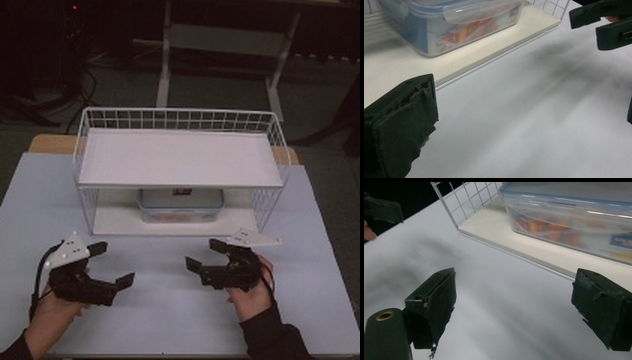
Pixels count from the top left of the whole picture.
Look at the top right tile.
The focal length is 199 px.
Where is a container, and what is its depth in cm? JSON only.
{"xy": [444, 7], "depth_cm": 20.0}
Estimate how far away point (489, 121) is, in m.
0.21
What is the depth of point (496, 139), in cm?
19.6
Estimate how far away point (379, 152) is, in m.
0.05
